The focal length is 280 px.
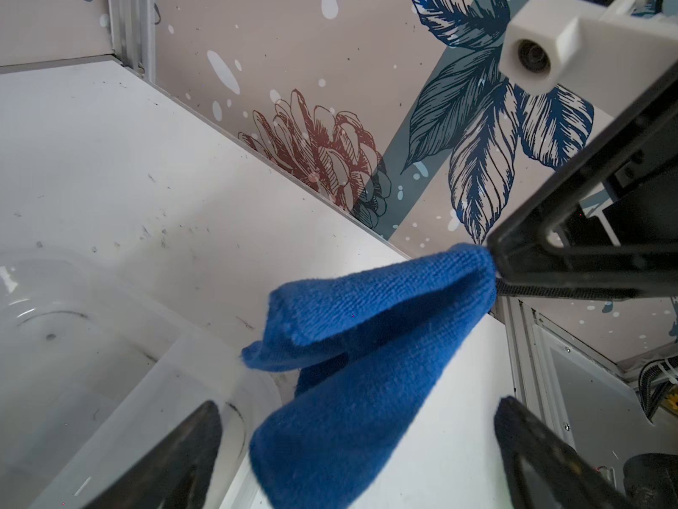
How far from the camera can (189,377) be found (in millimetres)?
236

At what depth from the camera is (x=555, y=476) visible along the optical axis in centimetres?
6.7

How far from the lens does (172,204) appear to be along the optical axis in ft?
1.071

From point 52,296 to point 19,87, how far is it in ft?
0.863

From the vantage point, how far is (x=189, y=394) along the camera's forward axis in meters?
0.229

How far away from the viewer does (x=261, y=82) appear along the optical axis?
1.486ft

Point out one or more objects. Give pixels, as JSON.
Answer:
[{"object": "clear lunch box", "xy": [96, 352]}, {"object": "blue cloth", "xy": [369, 303]}]

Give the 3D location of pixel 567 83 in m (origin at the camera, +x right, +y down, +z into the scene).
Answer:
(0.116, -0.081, 0.136)

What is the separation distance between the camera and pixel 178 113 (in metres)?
0.421

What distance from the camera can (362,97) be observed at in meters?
0.411

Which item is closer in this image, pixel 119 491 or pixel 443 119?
pixel 119 491

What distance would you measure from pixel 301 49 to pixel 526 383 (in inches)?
21.48

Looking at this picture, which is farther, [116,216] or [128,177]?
[128,177]

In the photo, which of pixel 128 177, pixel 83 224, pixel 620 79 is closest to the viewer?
pixel 620 79

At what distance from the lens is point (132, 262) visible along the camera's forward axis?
27.1cm

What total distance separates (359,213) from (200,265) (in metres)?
0.303

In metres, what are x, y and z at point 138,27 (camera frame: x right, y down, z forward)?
(-0.308, -0.329, 0.455)

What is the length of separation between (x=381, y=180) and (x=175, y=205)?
0.984 feet
